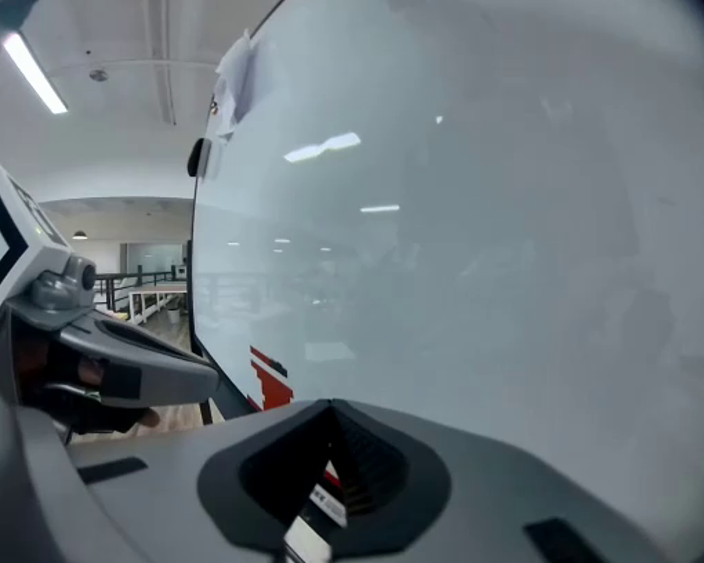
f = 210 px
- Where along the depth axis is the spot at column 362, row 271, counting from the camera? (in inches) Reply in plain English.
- The distance between the lens and the spot at column 362, row 271 is 5.6 inches.
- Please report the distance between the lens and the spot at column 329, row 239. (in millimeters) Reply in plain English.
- The spot at column 329, row 239 appears at a camera distance of 162 millimeters.
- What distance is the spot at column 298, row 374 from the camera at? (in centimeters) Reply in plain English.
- Relative to the camera, the spot at column 298, row 374 sits at a depth of 18.9 centimeters.
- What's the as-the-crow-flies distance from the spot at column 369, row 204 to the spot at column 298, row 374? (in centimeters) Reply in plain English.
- The vector from the spot at column 369, row 204 to the spot at column 298, row 374 has a length of 16.6 centimeters.
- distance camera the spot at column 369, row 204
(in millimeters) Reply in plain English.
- In camera coordinates, the spot at column 369, row 204 has a depth of 138 millimeters.
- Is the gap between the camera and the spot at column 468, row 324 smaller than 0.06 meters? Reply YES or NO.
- NO.
